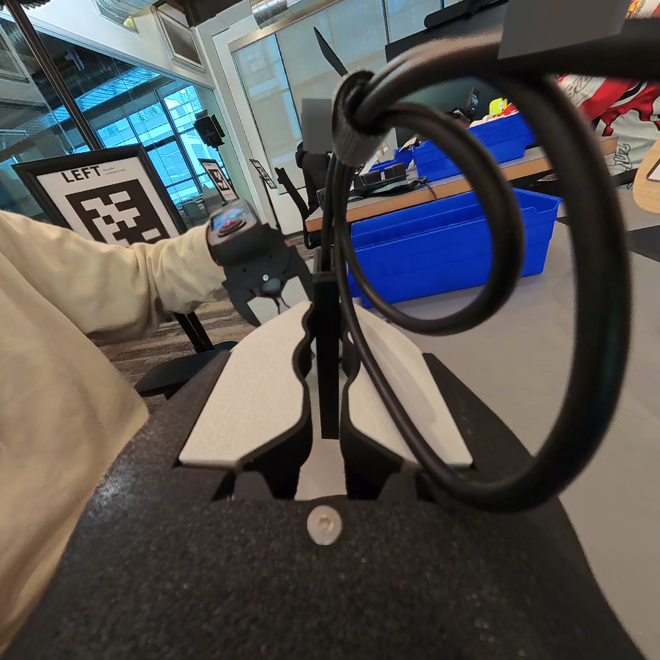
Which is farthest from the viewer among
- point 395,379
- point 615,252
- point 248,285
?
point 248,285

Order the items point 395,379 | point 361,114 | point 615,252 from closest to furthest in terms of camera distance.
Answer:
point 615,252 < point 361,114 < point 395,379

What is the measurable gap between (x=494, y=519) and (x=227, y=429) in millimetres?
59

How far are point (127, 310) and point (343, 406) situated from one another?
0.516 metres

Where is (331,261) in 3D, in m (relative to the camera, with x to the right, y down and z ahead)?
(0.001, -0.028, 0.119)

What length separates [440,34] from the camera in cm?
291.9

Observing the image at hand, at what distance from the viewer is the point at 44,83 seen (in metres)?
2.959

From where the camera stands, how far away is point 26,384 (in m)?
0.311

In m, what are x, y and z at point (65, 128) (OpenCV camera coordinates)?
(-3.086, -2.336, 3.295)

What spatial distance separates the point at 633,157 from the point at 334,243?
4.435 ft

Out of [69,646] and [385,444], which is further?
[385,444]

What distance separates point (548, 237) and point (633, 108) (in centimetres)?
94.3

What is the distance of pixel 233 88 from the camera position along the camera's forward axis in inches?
171.90

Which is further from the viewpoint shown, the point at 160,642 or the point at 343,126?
the point at 343,126

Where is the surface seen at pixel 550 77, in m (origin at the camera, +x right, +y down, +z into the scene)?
(0.031, -0.035, 0.040)

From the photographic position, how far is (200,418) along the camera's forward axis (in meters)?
0.072

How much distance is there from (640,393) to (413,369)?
26.3 centimetres

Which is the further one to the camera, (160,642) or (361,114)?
(361,114)

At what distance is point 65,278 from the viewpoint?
0.403m

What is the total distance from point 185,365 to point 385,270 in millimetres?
415

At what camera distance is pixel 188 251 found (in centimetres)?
41.1

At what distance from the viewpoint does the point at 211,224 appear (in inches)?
9.32

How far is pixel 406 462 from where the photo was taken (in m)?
0.064
